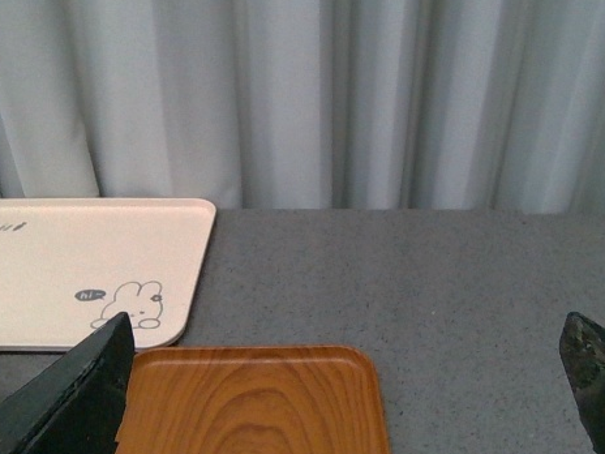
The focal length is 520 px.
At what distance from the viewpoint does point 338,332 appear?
19.85 inches

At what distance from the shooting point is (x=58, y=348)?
1.557 feet

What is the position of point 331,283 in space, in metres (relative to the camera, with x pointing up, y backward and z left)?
(-0.061, -0.569, -0.032)

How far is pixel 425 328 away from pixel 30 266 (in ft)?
1.456

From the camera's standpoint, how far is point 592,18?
1.905 feet

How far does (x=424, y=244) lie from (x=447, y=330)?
15.5 cm

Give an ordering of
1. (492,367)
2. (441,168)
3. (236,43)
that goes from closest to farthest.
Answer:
1. (492,367)
2. (236,43)
3. (441,168)

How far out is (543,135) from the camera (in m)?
0.670

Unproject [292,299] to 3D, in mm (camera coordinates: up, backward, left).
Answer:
(-75, -544, 10)

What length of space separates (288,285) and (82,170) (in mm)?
324

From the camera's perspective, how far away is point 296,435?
0.405 m

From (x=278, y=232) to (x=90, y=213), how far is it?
0.256 meters

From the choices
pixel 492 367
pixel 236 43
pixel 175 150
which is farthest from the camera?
pixel 175 150

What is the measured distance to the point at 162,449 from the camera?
15.55 inches

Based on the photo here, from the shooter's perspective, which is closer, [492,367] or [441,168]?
[492,367]

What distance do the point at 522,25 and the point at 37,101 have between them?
58.4 cm

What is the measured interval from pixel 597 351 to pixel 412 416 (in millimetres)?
359

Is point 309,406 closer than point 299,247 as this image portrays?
Yes

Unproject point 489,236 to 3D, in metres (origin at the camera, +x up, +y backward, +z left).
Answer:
(-0.012, -0.652, -0.234)

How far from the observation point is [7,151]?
659 millimetres

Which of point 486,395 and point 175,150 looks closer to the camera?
point 486,395

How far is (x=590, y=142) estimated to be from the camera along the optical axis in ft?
2.187

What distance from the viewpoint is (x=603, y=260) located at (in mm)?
607
